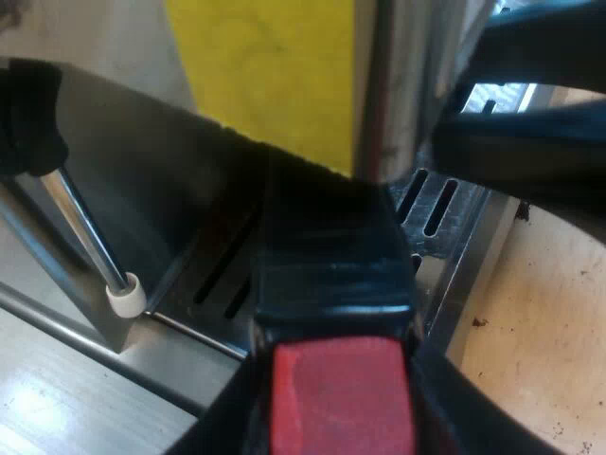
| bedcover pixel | Bedcover not found |
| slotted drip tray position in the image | column 444, row 204 |
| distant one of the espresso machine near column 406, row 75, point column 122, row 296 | Point column 122, row 296 |
